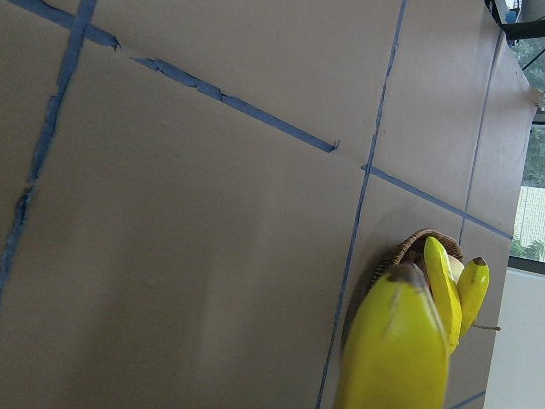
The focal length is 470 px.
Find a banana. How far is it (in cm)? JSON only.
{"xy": [473, 281], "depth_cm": 64.9}
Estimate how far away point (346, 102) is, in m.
0.553
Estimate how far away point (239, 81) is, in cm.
41.7
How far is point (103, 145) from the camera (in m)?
0.323
